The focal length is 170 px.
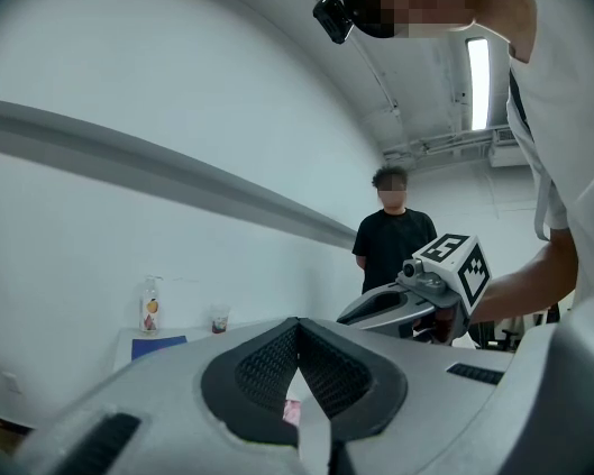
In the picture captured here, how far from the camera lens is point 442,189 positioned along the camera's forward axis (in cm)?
233.0

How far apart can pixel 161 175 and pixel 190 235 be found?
30.1 cm

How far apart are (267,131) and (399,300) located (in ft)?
3.23

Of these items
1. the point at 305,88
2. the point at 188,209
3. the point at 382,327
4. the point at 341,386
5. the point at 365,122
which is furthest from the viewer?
the point at 365,122

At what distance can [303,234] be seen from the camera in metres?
1.24

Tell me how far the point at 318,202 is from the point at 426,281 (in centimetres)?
101.8

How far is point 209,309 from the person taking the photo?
2.446 ft

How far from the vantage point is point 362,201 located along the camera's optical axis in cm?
168.7

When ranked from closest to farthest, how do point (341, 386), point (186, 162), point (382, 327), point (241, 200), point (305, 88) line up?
point (341, 386)
point (382, 327)
point (186, 162)
point (241, 200)
point (305, 88)

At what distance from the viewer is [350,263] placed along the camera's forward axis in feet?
5.78

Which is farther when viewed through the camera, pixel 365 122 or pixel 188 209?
pixel 365 122

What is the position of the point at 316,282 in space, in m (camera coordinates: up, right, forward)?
(-0.361, 0.153, 1.333)

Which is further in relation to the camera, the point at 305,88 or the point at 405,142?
the point at 405,142

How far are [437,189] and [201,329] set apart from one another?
357.9 centimetres

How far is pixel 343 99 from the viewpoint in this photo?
5.252ft

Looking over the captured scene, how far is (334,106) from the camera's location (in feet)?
4.68

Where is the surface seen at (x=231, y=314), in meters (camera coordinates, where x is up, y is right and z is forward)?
(-0.414, -0.346, 0.828)

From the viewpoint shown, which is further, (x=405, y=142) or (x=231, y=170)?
(x=405, y=142)

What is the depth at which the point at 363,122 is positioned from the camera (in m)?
1.89

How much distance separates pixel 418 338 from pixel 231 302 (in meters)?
0.87

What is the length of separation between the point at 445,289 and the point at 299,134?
1177mm

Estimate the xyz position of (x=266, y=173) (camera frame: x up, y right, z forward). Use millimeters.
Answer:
(332, -157, 841)

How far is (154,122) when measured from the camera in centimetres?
46.0
